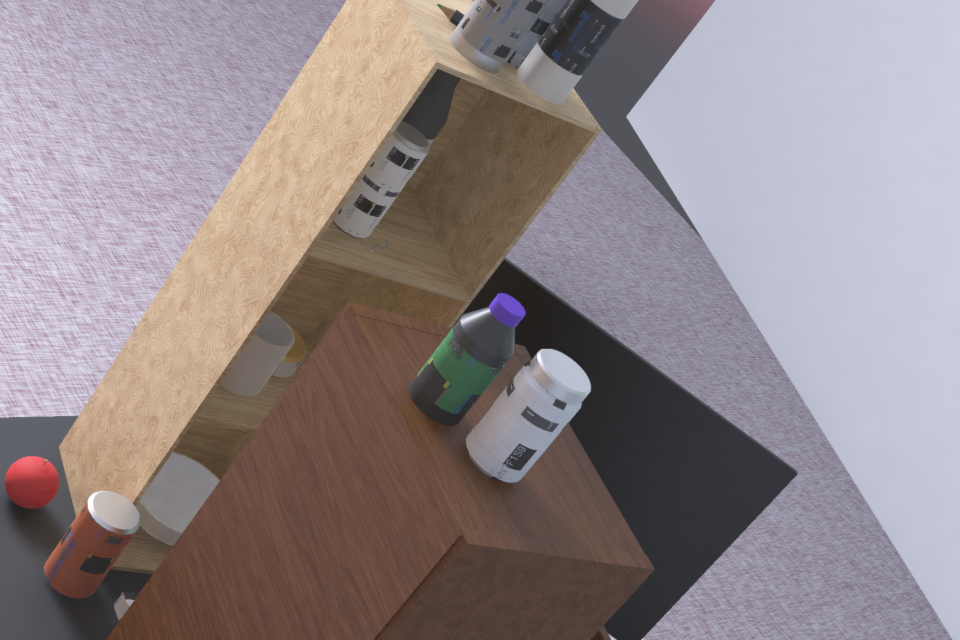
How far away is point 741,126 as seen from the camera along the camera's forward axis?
6.828m

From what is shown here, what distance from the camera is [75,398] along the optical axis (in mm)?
3497

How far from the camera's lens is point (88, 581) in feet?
5.984

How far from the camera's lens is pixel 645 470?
2055mm

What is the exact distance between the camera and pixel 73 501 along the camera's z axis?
1963 mm

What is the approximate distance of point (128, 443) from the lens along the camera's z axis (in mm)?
1886

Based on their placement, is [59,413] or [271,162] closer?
[271,162]

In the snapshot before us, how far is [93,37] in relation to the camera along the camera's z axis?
16.024 feet

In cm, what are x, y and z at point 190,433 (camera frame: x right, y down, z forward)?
(-38.5, 15.1, 209.9)

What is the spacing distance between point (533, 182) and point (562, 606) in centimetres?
54.0

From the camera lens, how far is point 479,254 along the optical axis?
1823 mm

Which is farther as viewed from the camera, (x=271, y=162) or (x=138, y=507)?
(x=138, y=507)

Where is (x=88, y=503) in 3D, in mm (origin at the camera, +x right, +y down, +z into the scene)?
(-445, 208, 1795)

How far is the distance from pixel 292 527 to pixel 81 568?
439mm

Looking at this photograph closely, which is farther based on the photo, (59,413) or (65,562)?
(59,413)

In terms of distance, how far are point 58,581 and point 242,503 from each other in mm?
388

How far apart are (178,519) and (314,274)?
0.368m
